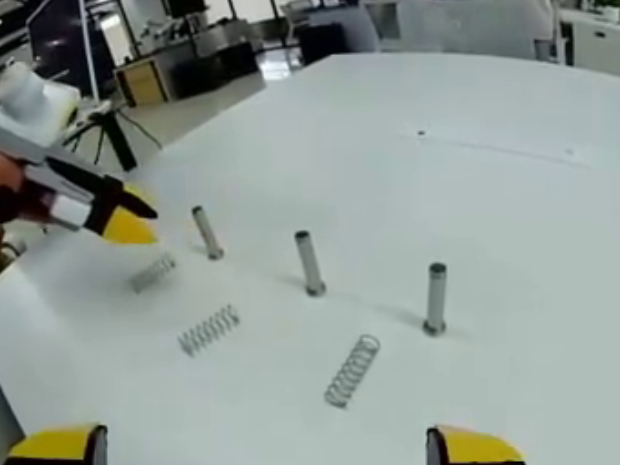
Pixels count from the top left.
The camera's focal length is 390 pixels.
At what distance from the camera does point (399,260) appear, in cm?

33.0 cm, roughly.

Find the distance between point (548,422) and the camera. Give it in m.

It's roughly 0.184 m from the lens.

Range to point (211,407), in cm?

Point (211,407) sits about 24.2 cm away.

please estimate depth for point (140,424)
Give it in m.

Point (140,424) sits about 0.235 m away.

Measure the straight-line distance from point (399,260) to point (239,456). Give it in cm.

My estimate is 20.6 cm.

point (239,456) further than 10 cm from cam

yes

